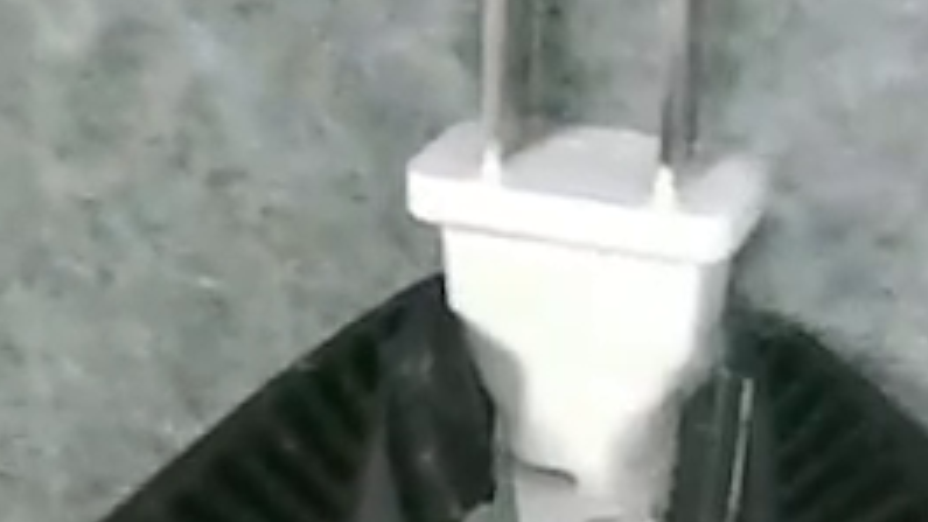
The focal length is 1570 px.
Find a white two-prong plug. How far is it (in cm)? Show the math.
Pixel: (579, 257)
Endpoints: (442, 253), (722, 330)
Apparent span = √((722 − 442)² + (330 − 253)²) = 290 px
True span ≈ 2.1 cm
Distance from the camera = focal length × true span ÷ apparent span = 1570 × 2.1 ÷ 290 = 11.4 cm
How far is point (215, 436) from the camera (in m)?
0.10
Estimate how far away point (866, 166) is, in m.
0.11
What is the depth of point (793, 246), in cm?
11.8
